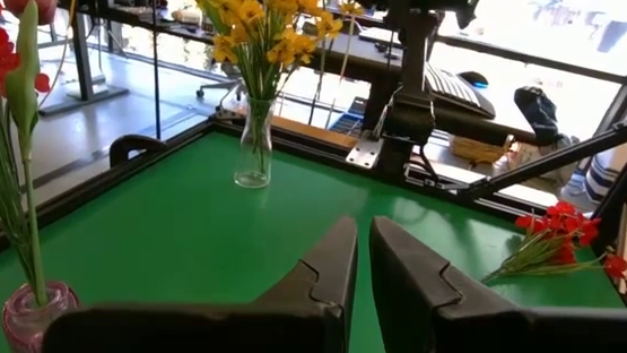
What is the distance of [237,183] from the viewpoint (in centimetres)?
58.1

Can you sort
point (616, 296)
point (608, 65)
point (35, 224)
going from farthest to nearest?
point (608, 65), point (616, 296), point (35, 224)

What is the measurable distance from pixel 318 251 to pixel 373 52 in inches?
40.18

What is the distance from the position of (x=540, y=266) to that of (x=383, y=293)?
0.539m

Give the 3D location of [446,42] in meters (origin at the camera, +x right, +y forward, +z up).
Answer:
(1.141, 3.076, 1.147)

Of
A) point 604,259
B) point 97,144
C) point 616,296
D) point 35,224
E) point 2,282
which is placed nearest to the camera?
point 35,224

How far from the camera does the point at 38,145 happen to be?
219.1cm

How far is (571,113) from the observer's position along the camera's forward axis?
300.8 cm

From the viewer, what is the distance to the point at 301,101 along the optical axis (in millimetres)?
3368

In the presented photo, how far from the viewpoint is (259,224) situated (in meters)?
0.504

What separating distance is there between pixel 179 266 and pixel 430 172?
1.513 feet

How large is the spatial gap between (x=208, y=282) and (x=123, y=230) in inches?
5.29

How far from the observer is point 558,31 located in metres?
2.809

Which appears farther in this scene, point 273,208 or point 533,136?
point 533,136

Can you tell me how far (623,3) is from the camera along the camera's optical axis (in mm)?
2609

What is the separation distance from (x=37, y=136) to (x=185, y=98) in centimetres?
114.9

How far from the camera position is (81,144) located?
2.286 meters

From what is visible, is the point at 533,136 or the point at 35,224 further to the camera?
the point at 533,136

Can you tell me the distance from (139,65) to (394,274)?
4.175 meters

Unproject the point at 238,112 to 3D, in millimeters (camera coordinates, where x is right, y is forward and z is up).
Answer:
(-161, 793, 138)

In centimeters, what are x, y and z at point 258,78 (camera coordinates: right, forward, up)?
(-7.3, 48.4, 12.9)

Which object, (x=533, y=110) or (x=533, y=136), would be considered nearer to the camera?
(x=533, y=136)

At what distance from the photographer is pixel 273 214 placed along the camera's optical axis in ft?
1.741
